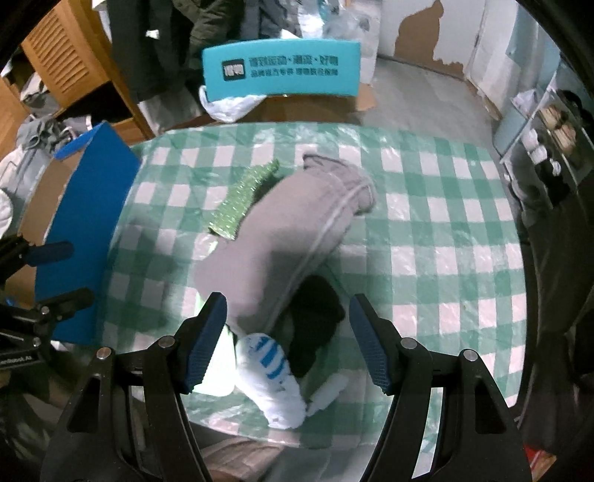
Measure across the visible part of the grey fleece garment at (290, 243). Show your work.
True size ~ 8.6 cm
Edge pixels: (252, 207), (316, 268)
Apparent size = sqrt((316 - 252)**2 + (268 - 207)**2) = 88 px
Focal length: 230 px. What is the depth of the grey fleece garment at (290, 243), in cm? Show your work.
Distance from the camera = focal length * true size / apparent size = 230 * 8.6 / 88 = 22.5 cm
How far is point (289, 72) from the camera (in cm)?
38.9
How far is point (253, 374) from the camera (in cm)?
15.8
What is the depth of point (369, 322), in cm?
8.8
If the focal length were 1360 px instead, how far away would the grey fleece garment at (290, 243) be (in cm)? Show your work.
Distance from the camera = focal length * true size / apparent size = 1360 * 8.6 / 88 = 132.9 cm
